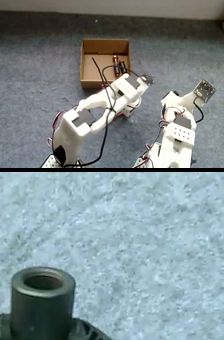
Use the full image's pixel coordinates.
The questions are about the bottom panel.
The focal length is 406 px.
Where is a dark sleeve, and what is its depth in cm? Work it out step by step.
Location: (41, 307)
Endpoints: (11, 330), (69, 332)
Apparent span = √((69 - 11)² + (332 - 330)²) = 58 px
Physical span ≈ 1.6 cm
Depth = focal length · physical span / apparent span = 406 · 1.6 / 58 = 11.2 cm
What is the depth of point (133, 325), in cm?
17.0
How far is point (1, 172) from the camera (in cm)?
20.7
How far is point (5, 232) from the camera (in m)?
0.197
